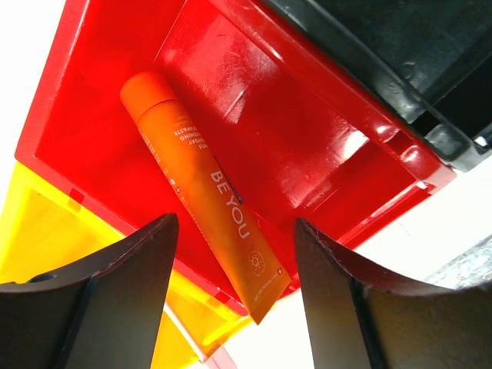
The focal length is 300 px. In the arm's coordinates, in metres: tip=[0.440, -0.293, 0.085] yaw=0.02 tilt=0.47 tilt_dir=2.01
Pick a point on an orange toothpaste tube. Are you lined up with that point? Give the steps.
Orange toothpaste tube: pixel (206, 198)
Where the gripper would land: (257, 172)
Gap right in the picture ≈ -0.019 m
Gap up in the picture ≈ 0.004 m
Picture right, in the arm's axes = (cos(yaw), sin(yaw)) = (cos(0.02), sin(0.02)) = (1.000, 0.020)
Picture up, in the arm's axes = (-sin(yaw), cos(yaw)) = (-0.020, 1.000)
Move = gap right × picture right + gap up × picture up = -0.019 × (1.000, 0.020) + 0.004 × (-0.020, 1.000) = (-0.019, 0.004) m
Goal = tip + move = (0.440, -0.293) + (-0.019, 0.004) = (0.421, -0.289) m
Length of the move = √((-0.019)² + 0.004²) = 0.019 m
Lined up (within 0.02 m)? 0.019 < 0.02, so yes
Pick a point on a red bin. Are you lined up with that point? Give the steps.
Red bin: pixel (307, 131)
Where the gripper would land: (257, 172)
Gap right in the picture ≈ 0.031 m
Gap up in the picture ≈ 0.030 m
Picture right, in the arm's axes = (cos(yaw), sin(yaw)) = (cos(0.02), sin(0.02)) = (1.000, 0.020)
Picture up, in the arm's axes = (-sin(yaw), cos(yaw)) = (-0.020, 1.000)
Move = gap right × picture right + gap up × picture up = 0.031 × (1.000, 0.020) + 0.030 × (-0.020, 1.000) = (0.030, 0.031) m
Goal = tip + move = (0.440, -0.293) + (0.030, 0.031) = (0.470, -0.262) m
Length of the move = √(0.030² + 0.031²) = 0.043 m
Lined up (within 0.02 m)? 0.043 ≥ 0.02, so no
